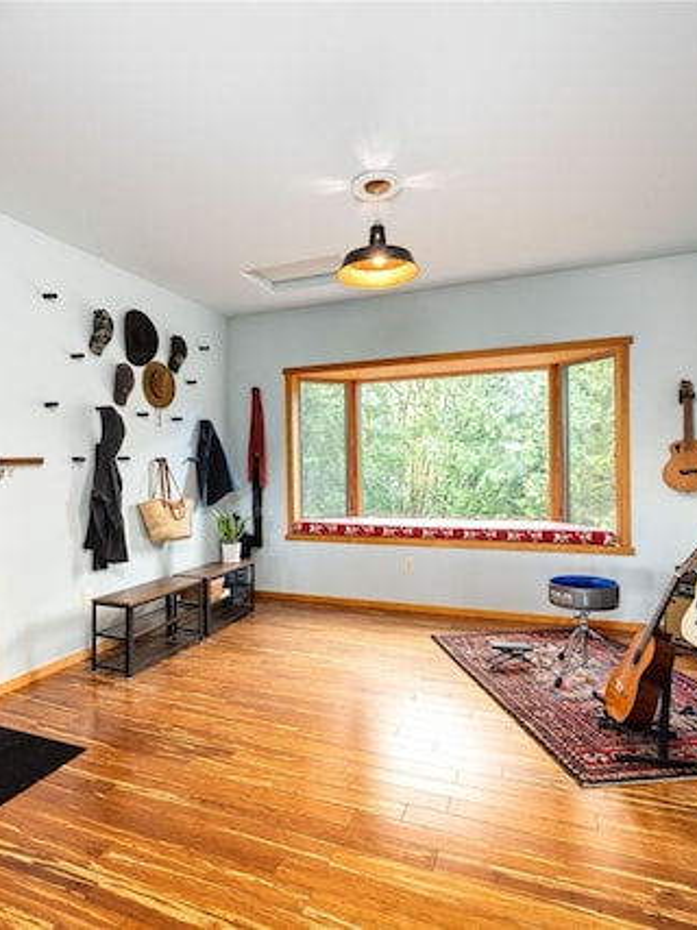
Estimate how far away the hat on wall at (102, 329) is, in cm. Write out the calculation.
Edge pixels: (105, 309), (97, 356)
True size ≈ 31.7 cm
Apparent size = √((105 - 97)² + (356 - 309)²) = 48 px
Focal length ≈ 540 px
Distance = focal length × true size / apparent size = 540 × 31.7 / 48 = 356.6 cm
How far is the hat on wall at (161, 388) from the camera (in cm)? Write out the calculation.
Edge pixels: (158, 361), (158, 409)
True size ≈ 37.9 cm
Apparent size = 409 - 361 = 48 px
Distance = focal length × true size / apparent size = 540 × 37.9 / 48 = 426.4 cm
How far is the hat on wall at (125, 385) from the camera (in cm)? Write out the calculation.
Edge pixels: (124, 363), (121, 407)
True size ≈ 31.4 cm
Apparent size = √((124 - 121)² + (407 - 363)²) = 44 px
Distance = focal length × true size / apparent size = 540 × 31.4 / 44 = 385.4 cm
